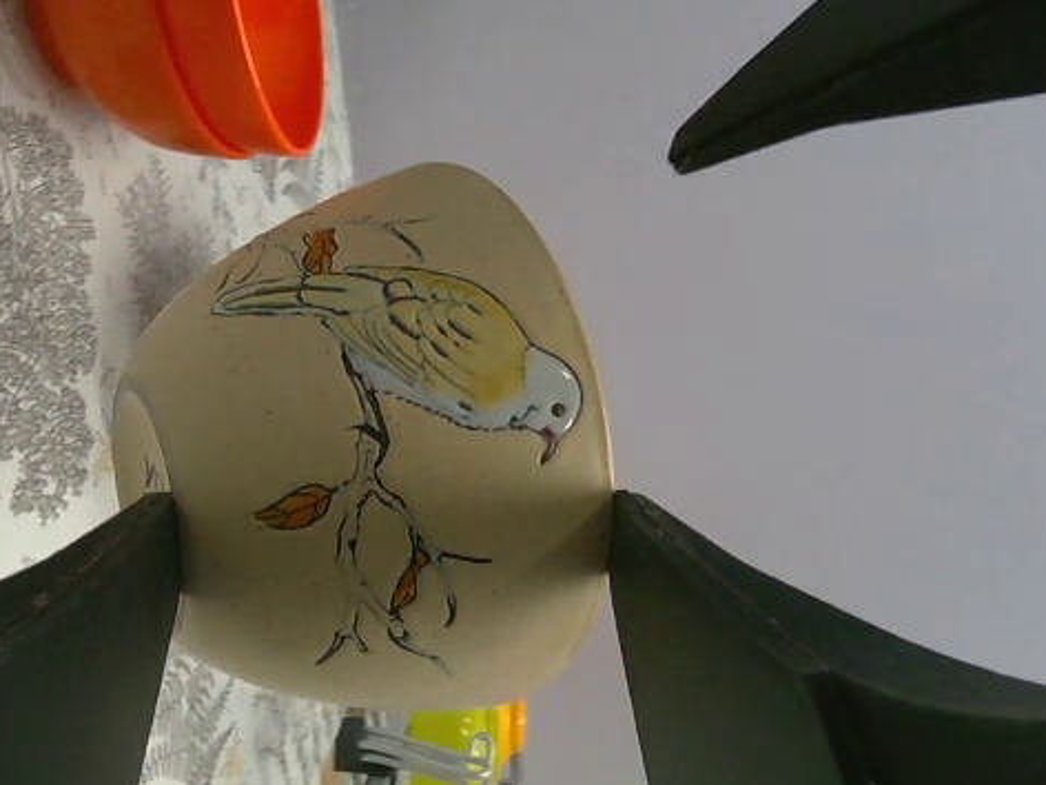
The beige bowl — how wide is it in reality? Around 72 millimetres
